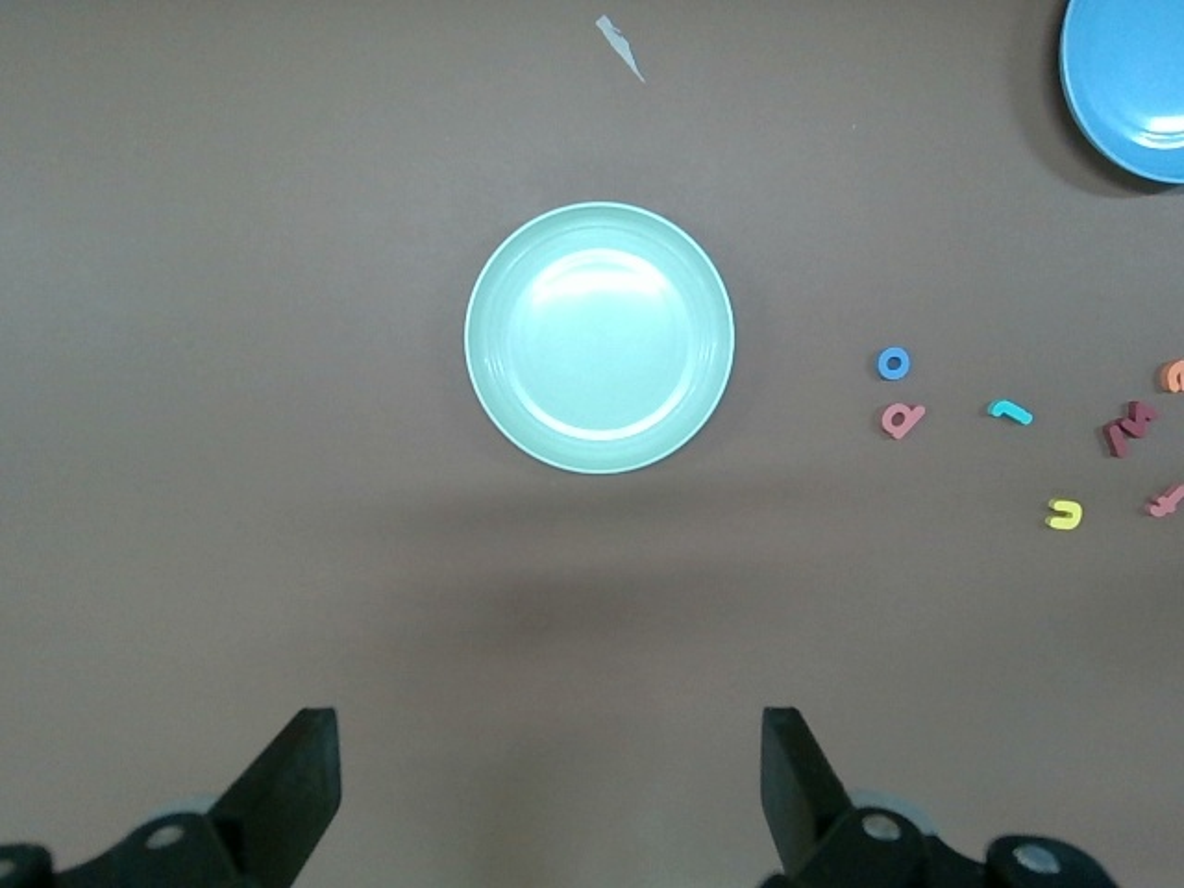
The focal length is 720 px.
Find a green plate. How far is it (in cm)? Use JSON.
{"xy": [598, 337], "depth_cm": 54.6}
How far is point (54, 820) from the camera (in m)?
0.606
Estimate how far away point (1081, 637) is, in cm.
59.5
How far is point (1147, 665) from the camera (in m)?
0.599
